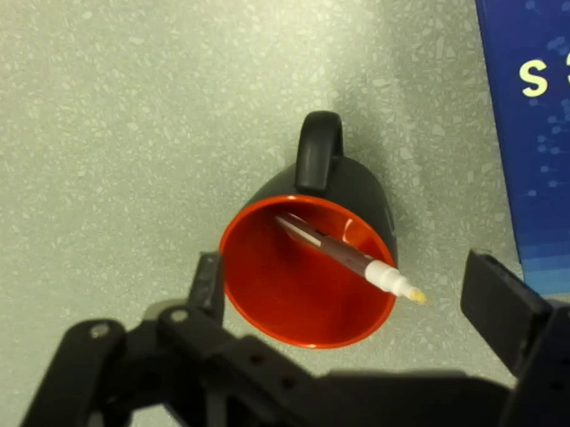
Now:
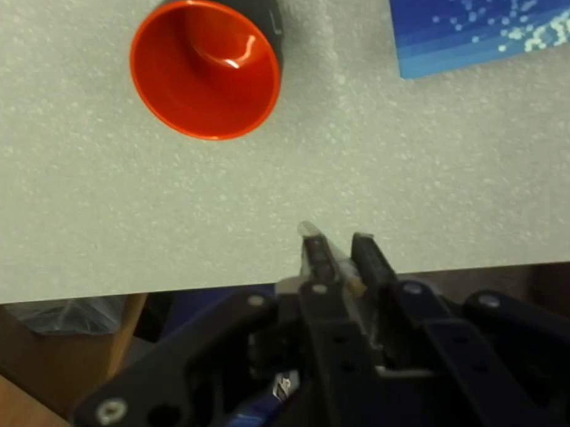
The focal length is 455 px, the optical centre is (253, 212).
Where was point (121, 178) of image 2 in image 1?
hidden
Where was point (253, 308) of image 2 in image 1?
on the gripper
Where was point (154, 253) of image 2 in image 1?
out of view
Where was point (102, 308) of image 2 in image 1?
out of view
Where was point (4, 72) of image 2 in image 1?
[77, 237]
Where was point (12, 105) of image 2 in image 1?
[78, 267]
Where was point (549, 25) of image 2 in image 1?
out of view
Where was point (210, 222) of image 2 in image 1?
hidden
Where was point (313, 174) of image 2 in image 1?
hidden
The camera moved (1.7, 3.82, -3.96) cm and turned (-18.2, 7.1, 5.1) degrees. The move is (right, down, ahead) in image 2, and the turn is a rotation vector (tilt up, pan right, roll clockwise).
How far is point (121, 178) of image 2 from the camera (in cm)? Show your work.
Same point in image 1: hidden, so can't triangulate
Depth: about 45.5 cm
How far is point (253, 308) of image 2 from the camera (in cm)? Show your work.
Same point in image 1: it moves with the camera, so can't triangulate
Depth: about 11.6 cm
